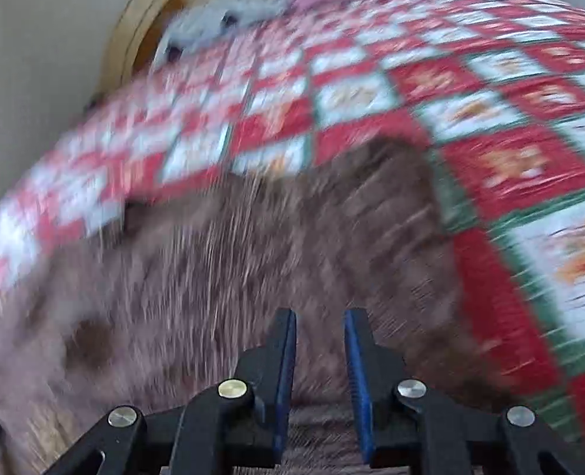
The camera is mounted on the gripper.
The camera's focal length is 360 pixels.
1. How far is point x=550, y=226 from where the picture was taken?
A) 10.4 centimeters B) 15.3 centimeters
B) 15.3 centimeters
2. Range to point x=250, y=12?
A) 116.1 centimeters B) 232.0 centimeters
A) 116.1 centimeters
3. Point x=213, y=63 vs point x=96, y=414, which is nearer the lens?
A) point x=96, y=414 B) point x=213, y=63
A) point x=96, y=414
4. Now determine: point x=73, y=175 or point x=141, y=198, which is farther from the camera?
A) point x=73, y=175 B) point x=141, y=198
A) point x=73, y=175
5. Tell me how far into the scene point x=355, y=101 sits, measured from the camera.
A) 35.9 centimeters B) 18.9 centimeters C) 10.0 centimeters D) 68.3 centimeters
A) 35.9 centimeters
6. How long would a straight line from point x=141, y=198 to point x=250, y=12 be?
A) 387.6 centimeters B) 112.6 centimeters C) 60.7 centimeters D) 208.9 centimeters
B) 112.6 centimeters
